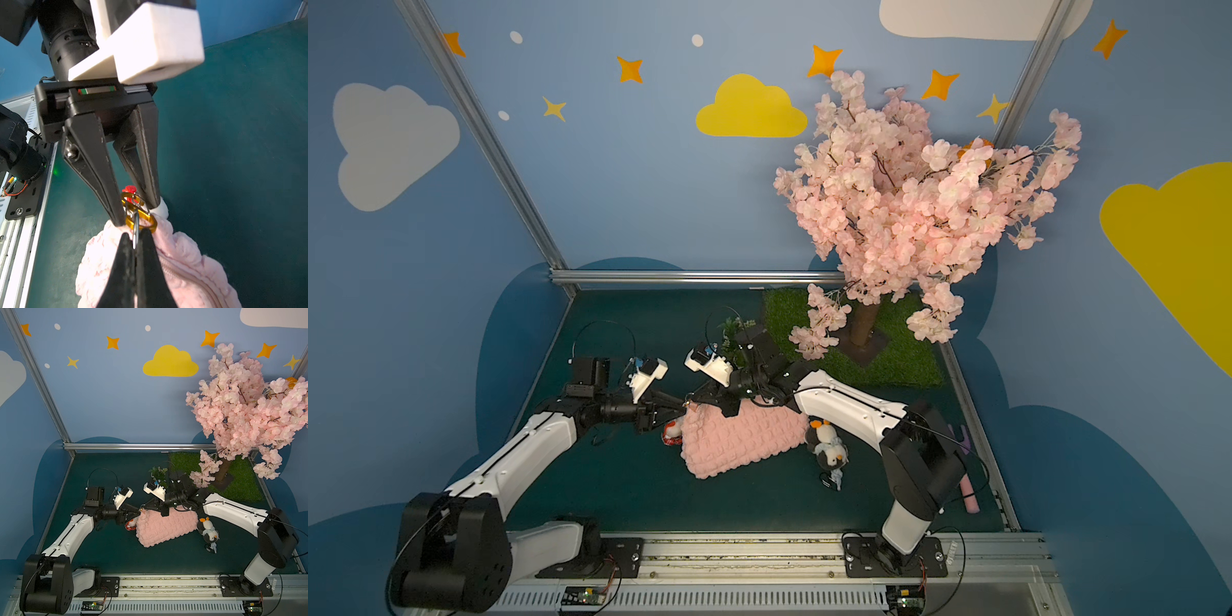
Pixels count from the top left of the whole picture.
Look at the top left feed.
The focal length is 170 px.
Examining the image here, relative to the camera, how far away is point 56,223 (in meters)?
0.30

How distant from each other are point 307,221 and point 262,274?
0.10 metres

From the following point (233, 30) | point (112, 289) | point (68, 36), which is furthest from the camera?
point (233, 30)

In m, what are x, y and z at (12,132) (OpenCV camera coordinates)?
(-0.250, -0.035, 0.267)

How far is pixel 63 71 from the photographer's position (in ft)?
0.43

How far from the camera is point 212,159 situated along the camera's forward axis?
0.34m

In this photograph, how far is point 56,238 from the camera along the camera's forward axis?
0.29m

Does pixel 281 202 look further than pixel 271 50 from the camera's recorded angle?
No

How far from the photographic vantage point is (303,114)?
14.42 inches

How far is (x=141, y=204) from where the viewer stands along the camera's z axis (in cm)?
14.1

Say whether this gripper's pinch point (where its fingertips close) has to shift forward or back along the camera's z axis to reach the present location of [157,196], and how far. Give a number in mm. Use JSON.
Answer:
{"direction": "forward", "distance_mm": 37}

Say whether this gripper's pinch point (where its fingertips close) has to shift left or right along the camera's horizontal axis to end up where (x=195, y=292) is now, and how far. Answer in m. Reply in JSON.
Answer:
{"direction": "right", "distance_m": 0.040}

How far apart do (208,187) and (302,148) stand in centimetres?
16.5

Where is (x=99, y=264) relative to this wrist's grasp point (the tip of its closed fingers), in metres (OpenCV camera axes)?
(-0.038, 0.042, 0.051)

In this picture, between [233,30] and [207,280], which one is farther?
[233,30]

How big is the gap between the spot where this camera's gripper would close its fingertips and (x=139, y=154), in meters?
0.06

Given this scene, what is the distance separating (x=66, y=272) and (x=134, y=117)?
0.27 metres

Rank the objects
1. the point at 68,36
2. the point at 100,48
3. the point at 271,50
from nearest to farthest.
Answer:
the point at 100,48
the point at 68,36
the point at 271,50

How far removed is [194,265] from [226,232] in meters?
0.15

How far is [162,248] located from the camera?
14.6cm

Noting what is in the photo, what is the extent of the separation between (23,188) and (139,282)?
0.39 meters

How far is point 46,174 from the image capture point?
0.36m

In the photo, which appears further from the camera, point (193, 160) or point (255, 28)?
point (255, 28)

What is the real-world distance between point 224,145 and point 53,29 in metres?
0.32

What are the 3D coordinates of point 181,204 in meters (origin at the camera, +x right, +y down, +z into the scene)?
(0.043, 0.077, 0.300)

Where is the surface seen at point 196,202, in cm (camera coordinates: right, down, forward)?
(6.7, 7.3, 29.9)

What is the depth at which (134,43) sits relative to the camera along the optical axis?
0.220 feet
